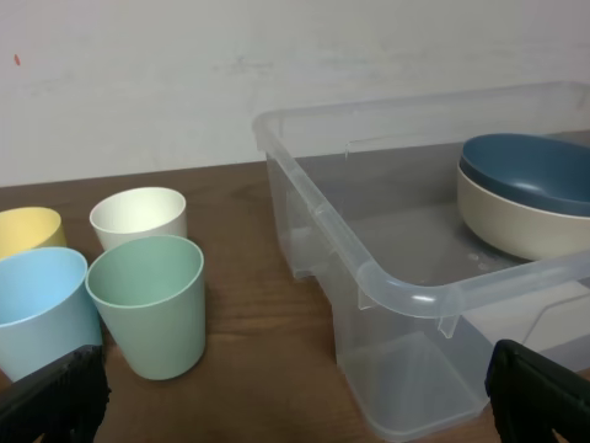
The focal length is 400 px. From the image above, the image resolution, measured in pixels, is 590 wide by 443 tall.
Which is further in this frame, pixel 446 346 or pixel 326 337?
pixel 326 337

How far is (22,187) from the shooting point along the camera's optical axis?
563 mm

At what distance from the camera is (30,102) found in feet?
1.705

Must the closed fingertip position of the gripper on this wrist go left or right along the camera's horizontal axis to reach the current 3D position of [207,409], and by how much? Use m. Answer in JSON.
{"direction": "left", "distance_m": 0.057}

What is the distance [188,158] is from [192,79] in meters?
0.115

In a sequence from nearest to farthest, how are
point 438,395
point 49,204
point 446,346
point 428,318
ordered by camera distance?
1. point 428,318
2. point 446,346
3. point 438,395
4. point 49,204

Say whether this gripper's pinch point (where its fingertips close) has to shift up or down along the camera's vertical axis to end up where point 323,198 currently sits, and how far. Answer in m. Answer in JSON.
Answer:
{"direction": "up", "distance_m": 0.047}

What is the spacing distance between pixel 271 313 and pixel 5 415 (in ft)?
0.944

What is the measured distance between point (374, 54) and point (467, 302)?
0.480m

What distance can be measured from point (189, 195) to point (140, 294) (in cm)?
24.6

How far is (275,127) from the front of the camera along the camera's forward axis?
1.199 feet

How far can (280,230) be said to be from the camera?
398mm

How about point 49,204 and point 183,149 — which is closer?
point 49,204

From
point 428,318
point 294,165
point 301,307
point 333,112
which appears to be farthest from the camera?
point 333,112

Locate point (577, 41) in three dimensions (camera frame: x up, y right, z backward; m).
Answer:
(0.271, 0.425, -0.602)

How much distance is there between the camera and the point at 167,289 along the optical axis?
314 mm

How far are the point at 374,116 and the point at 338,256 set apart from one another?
24.4 cm

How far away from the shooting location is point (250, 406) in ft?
0.883

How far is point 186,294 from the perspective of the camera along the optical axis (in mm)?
251

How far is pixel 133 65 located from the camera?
1.700 ft

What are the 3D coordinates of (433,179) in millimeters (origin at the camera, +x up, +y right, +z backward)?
(48, 157, -457)

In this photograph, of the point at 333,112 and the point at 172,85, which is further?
the point at 172,85

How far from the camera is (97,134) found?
1.825ft

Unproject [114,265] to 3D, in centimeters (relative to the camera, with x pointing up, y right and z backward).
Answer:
(-3.1, -13.0, -28.4)

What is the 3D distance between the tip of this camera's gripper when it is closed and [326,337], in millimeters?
235

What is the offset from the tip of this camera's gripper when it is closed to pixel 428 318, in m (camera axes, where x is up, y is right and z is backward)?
(-0.006, 0.058, -0.070)

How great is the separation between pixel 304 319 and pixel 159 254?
0.130 meters
